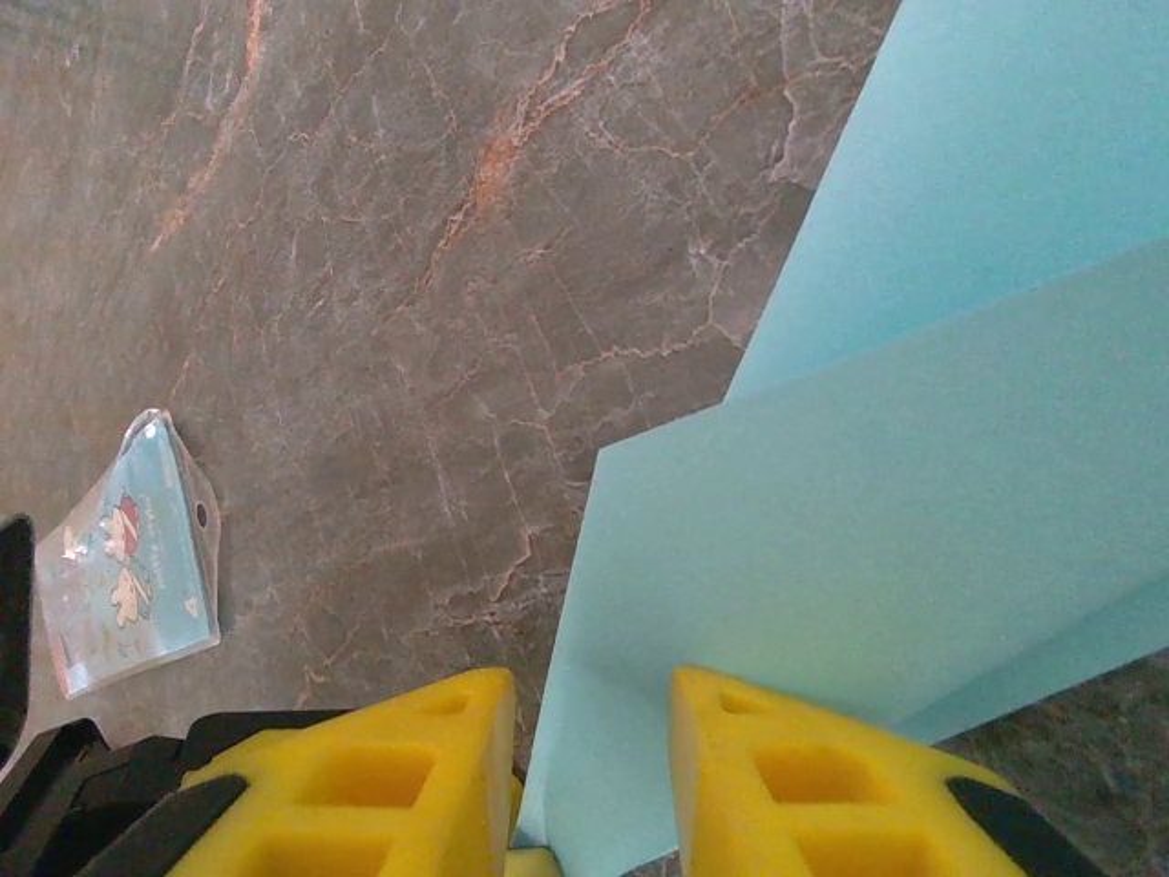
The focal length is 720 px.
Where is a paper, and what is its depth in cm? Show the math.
Location: (853, 538)
Edge pixels: (765, 395), (931, 702)
Size in pixels = sqrt((931 - 765)^2 + (702 - 395)^2) = 349 px
Actual size ≈ 4.5 cm
Distance = focal length * actual size / size in pixels = 720 * 4.5 / 349 = 9.3 cm
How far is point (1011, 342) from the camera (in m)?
0.08
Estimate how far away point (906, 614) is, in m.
0.09
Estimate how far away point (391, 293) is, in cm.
16.5
